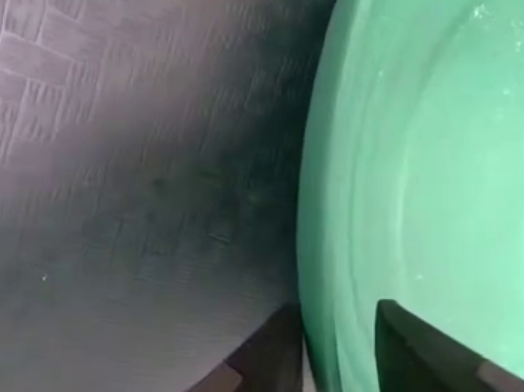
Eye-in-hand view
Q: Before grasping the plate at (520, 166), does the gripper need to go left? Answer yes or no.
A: No.
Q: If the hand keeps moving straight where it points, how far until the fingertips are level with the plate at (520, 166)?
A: 2.2 in.
